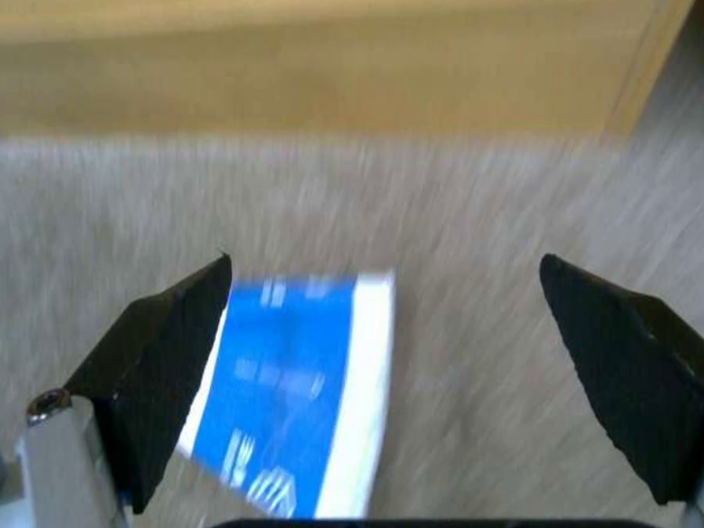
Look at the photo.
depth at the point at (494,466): 0.21 metres.
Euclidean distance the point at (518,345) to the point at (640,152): 0.14 metres.
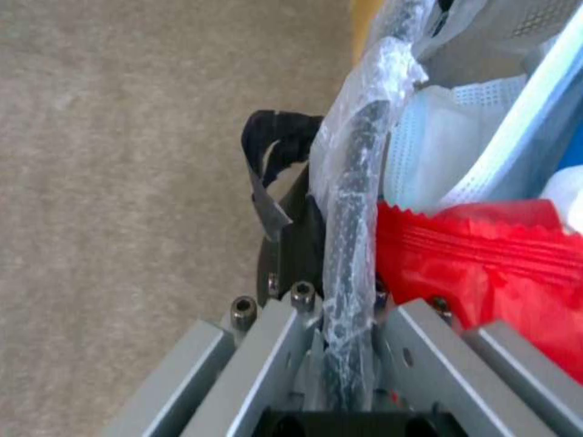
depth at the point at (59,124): 0.38 metres.
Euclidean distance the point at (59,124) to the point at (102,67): 0.08 metres.
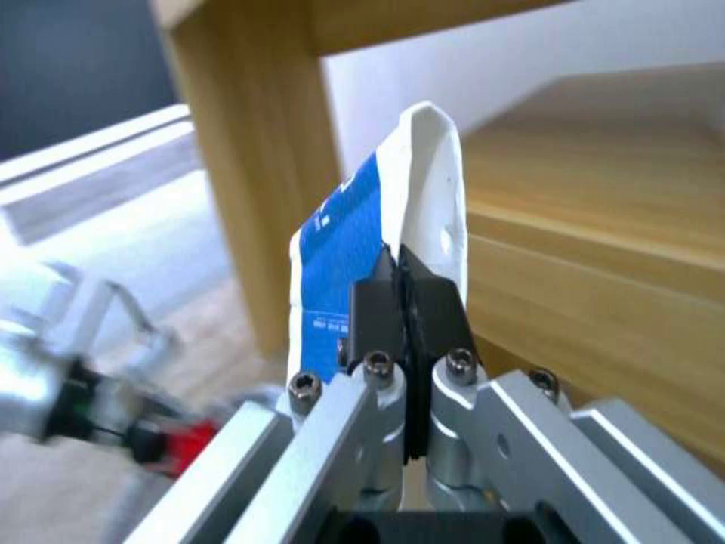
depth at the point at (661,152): 0.29 metres.
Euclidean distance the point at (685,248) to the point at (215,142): 0.90 metres.
